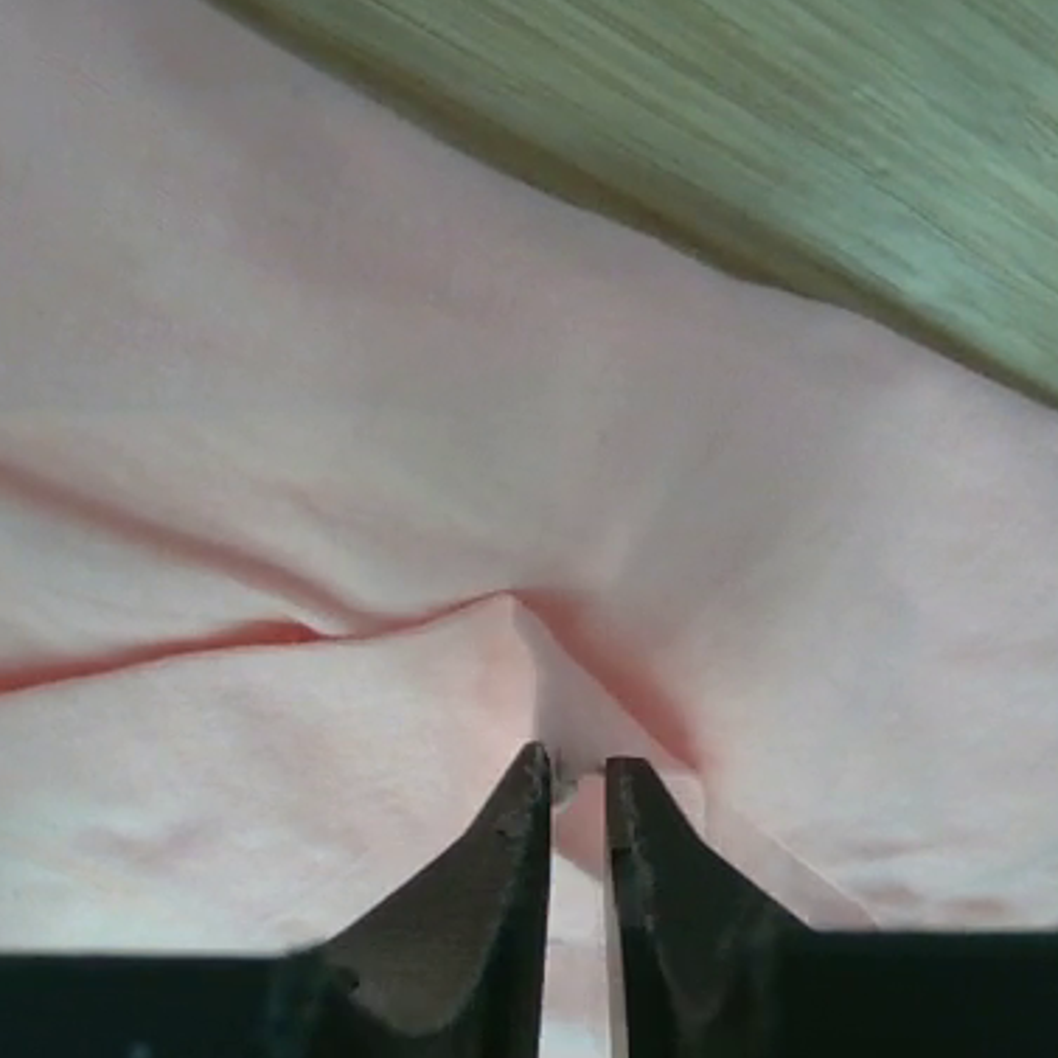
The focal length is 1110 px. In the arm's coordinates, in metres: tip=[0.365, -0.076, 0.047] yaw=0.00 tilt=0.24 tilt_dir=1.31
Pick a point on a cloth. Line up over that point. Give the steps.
Cloth: pixel (209, 464)
Where the gripper would land: (576, 676)
Gap right in the picture ≈ -0.048 m
Gap up in the picture ≈ 0.036 m
Picture right, in the arm's axes = (cos(yaw), sin(yaw)) = (cos(0.00), sin(0.00)) = (1.000, 0.000)
Picture up, in the arm's axes = (-sin(yaw), cos(yaw)) = (0.000, 1.000)
Move = gap right × picture right + gap up × picture up = -0.048 × (1.000, 0.000) + 0.036 × (0.000, 1.000) = (-0.048, 0.036) m
Goal = tip + move = (0.365, -0.076) + (-0.048, 0.036) = (0.317, -0.040) m
Distance to move = √((-0.048)² + 0.036²) = 0.060 m
Lined up before the move (within 0.02 m)? 0.060 ≥ 0.02, so no
